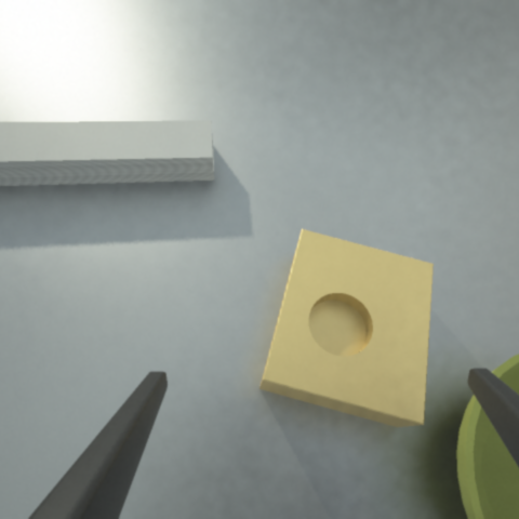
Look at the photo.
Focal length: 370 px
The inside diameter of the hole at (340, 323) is 29 mm.
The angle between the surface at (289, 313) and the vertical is 90 deg.
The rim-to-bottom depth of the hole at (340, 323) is 10 mm.
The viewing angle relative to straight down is 27 deg.
